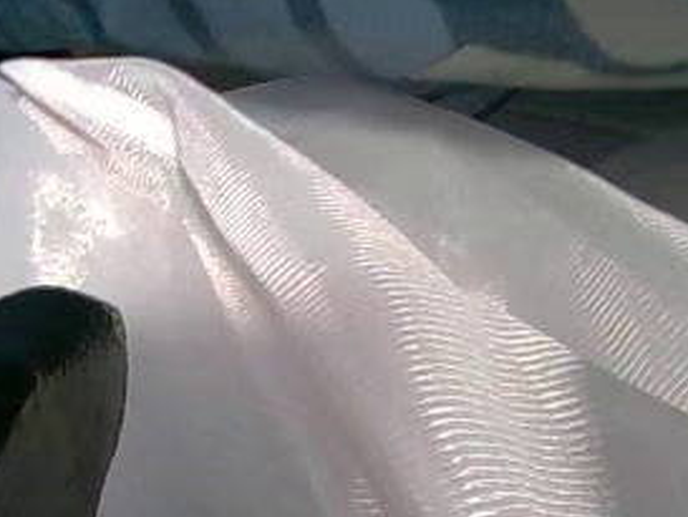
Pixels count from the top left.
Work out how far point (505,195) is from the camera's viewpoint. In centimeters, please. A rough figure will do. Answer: 23 centimeters
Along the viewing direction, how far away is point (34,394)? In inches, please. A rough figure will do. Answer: 3 inches
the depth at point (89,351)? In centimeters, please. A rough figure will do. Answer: 9 centimeters
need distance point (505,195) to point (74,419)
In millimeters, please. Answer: 156 millimeters
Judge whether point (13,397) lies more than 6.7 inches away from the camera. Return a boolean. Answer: false
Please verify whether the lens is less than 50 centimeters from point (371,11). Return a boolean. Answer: true
